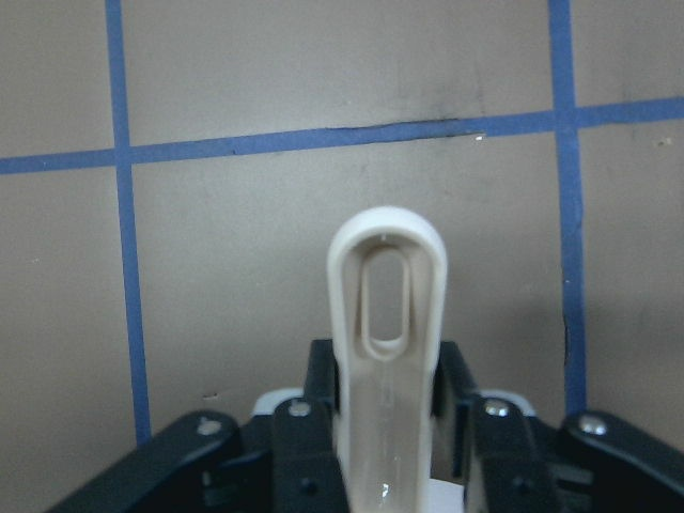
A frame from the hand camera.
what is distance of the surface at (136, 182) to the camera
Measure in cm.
29.2cm
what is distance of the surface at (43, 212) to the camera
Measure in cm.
30.5cm
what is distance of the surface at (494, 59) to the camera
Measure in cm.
24.5cm
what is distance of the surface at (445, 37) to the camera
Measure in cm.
25.0cm
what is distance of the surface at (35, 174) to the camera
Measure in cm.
30.6cm
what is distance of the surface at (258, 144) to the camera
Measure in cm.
27.5cm
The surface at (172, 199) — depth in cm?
28.7cm
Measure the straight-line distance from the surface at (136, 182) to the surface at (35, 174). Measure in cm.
7.0cm
